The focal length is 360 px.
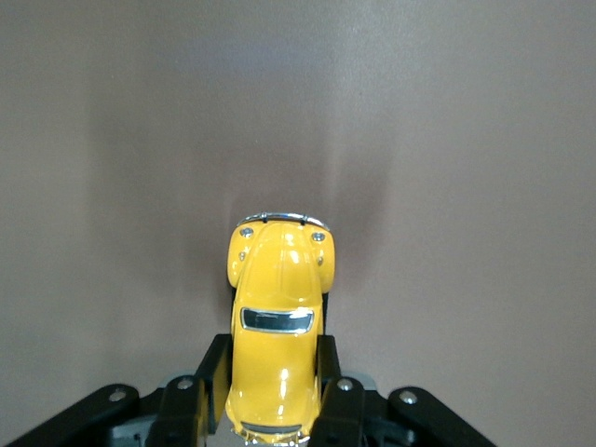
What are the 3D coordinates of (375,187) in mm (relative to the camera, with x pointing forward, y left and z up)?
(170, -35, 18)

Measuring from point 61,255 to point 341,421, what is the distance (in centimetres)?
14.9

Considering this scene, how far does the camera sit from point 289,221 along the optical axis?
0.16 meters

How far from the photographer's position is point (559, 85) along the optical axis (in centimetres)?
16.5

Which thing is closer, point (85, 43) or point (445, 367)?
point (85, 43)

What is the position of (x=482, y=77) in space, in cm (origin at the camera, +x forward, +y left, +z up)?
(16.4, -8.4, 6.8)

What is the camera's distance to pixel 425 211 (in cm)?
17.2

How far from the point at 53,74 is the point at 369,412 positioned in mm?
186

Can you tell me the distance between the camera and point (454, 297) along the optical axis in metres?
0.18

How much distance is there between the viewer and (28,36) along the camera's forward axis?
155mm

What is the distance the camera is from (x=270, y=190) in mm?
168

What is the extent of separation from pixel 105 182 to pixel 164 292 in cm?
5.8

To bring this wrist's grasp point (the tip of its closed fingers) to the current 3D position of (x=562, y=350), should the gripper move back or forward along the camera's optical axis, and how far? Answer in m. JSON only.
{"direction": "forward", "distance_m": 0.020}

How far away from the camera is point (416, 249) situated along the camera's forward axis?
174 millimetres

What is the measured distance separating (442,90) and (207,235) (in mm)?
128

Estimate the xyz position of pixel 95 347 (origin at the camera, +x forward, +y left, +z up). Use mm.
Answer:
(176, 101, -60)

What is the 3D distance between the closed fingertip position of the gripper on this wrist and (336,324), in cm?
3.4

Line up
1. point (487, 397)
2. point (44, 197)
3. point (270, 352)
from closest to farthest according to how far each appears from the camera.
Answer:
point (270, 352)
point (44, 197)
point (487, 397)

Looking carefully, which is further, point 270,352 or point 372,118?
point 372,118

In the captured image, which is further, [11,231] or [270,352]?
[11,231]

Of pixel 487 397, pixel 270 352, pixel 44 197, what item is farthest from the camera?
pixel 487 397

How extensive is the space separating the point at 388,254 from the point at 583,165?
0.336 ft

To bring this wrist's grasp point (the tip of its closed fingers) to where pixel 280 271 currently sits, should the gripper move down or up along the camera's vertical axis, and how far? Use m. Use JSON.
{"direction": "up", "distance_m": 0.040}

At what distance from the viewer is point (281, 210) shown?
0.17m

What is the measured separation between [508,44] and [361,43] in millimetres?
67

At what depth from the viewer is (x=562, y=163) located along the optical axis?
0.17 meters

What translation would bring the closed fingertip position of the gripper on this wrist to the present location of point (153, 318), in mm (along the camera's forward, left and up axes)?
(11, 61, 14)
